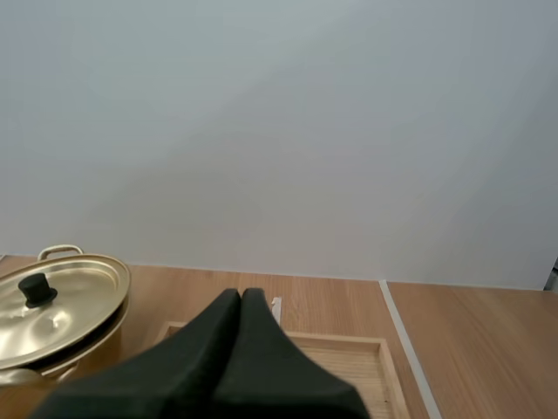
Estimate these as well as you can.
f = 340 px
If the camera had to face the black knob at (36, 288) squarely, which way would it rotate, left or right?
A) left
B) right
Answer: A)
Gust hitting the lid at (55, 300) on its centre-facing side: would it move left or right in the photo?
A) right
B) left
Answer: B)
